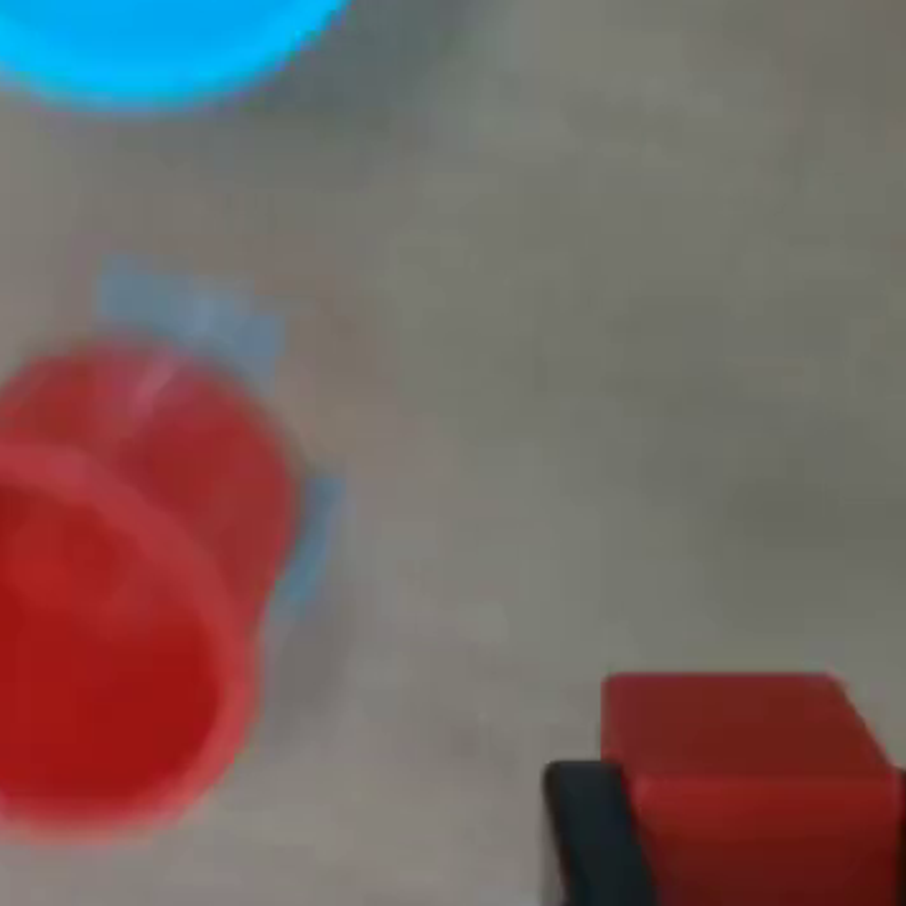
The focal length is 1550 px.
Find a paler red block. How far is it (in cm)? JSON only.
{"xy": [762, 785], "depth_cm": 14.2}
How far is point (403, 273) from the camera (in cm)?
34.1
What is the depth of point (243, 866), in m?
0.418
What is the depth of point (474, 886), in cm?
40.8
